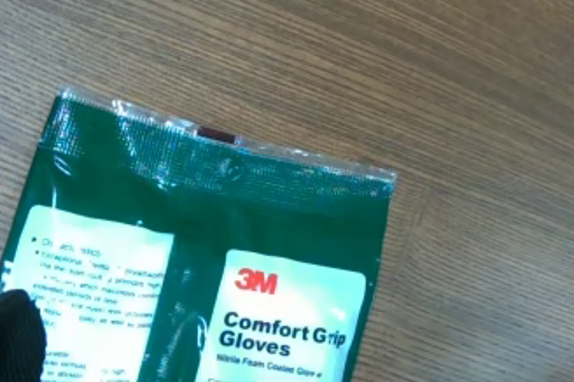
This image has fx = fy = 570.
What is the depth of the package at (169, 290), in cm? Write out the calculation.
Real size ≈ 13.6 cm
Opposite edges: (5, 250), (360, 337)
Size in pixels = sqrt((360 - 5)^2 + (337 - 250)^2) = 366 px
Depth = focal length * real size / size in pixels = 570 * 13.6 / 366 = 21.2 cm
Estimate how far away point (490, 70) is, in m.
0.272
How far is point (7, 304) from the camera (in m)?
0.084
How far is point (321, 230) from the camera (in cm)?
23.1
